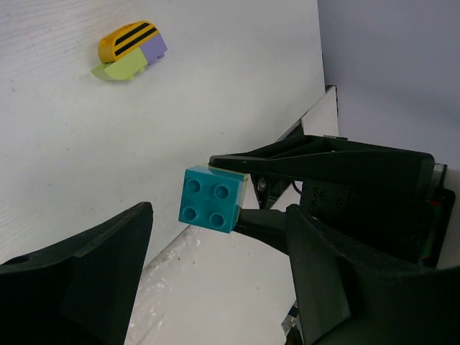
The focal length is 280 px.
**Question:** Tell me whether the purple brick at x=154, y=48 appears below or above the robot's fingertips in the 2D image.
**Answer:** above

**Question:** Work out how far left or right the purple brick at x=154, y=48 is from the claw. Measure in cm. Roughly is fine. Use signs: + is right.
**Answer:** -7

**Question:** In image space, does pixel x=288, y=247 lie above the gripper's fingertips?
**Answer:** no

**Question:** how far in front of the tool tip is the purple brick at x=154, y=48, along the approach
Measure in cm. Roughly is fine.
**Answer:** 22

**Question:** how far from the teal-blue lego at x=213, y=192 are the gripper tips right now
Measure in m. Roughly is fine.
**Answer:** 0.01

